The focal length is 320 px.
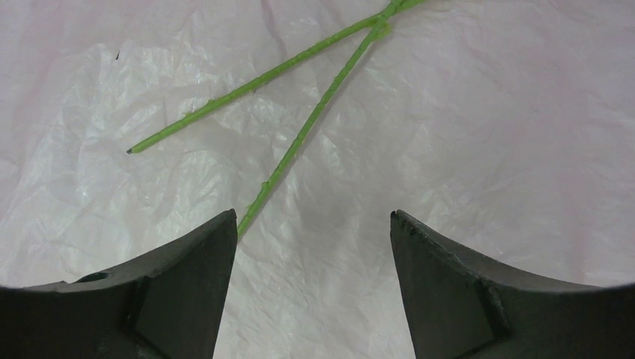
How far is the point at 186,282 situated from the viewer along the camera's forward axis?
91 mm

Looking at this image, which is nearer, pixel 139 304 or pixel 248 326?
pixel 139 304

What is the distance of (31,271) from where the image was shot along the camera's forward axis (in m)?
0.21

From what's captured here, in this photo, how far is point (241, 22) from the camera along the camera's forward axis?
0.21 meters

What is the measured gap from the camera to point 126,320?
63mm

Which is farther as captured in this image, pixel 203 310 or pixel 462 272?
pixel 203 310

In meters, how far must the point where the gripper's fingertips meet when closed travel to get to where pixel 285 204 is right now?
0.07

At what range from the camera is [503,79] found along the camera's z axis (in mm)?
214

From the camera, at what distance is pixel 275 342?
21.4cm

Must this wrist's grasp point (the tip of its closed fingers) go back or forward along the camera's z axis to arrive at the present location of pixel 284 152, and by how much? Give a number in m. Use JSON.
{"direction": "forward", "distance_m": 0.064}

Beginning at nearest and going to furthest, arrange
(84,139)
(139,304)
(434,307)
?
(139,304), (434,307), (84,139)

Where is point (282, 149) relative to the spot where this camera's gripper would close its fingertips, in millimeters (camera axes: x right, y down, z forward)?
(-20, -38, 64)

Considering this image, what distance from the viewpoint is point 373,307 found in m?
0.21

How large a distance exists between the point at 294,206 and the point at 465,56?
151mm

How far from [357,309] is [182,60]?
0.657 feet

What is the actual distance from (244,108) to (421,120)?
116mm

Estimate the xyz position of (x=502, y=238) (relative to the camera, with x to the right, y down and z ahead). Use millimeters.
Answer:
(121, 37, 208)

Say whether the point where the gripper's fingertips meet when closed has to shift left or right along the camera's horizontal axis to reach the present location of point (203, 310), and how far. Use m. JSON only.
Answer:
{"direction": "left", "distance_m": 0.035}

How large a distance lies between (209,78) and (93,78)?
2.95 inches

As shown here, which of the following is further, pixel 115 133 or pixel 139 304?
pixel 115 133

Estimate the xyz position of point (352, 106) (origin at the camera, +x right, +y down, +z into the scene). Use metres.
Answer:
(0.024, -0.049, 0.213)

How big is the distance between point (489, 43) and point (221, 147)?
191 mm

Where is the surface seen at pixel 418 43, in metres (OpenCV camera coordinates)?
(0.069, -0.092, 0.214)

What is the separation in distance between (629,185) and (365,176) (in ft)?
0.55

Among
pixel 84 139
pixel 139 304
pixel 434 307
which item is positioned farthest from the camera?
pixel 84 139

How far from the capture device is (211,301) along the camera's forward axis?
112mm

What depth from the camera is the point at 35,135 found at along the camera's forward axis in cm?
20.7
